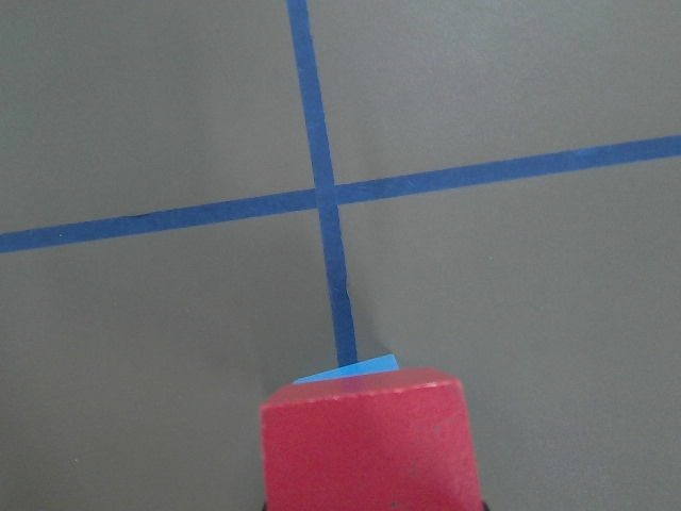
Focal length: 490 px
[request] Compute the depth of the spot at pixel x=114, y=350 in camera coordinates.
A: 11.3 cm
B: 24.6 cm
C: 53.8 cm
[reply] B
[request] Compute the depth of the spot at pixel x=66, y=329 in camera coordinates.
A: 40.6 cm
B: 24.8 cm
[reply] B
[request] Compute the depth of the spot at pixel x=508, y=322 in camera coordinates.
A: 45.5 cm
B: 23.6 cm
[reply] B
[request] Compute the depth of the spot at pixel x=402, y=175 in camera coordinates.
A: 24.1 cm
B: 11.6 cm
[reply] A
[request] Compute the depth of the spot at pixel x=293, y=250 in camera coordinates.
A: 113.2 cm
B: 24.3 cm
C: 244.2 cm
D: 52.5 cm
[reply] B
